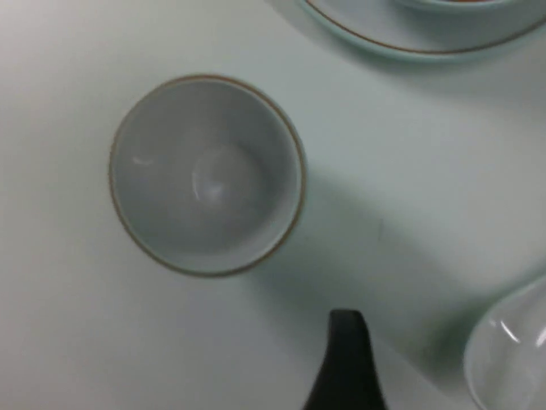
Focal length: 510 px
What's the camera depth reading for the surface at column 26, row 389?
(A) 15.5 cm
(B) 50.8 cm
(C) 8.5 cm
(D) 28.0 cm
D
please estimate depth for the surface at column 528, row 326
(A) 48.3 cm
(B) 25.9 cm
B
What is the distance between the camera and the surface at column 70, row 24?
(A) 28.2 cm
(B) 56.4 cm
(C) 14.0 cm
A
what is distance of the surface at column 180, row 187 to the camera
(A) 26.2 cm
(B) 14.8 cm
A
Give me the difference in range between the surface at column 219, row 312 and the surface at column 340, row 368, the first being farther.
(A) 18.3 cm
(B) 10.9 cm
A
